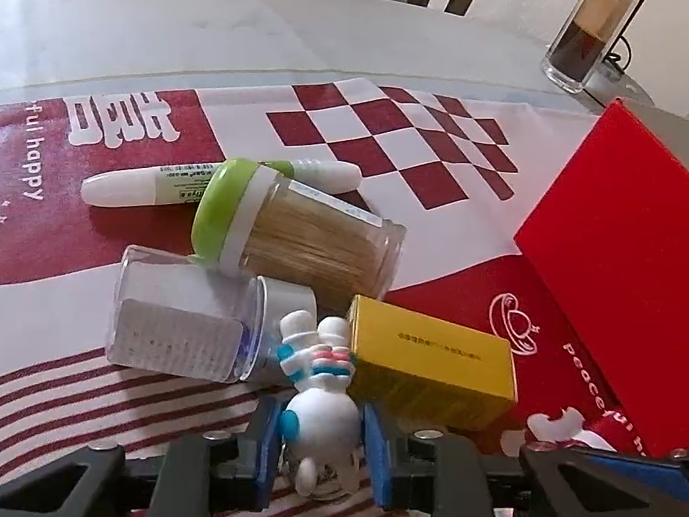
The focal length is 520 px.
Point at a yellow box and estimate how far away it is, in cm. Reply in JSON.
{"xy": [431, 373], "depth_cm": 18.3}
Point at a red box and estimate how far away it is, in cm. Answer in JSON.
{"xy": [688, 296], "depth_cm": 19.8}
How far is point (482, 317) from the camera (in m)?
0.250
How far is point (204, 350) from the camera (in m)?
0.158
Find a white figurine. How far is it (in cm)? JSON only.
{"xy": [320, 414], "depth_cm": 13.4}
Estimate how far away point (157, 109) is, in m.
0.276
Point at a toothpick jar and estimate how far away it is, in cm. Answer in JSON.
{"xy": [300, 234], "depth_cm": 19.5}
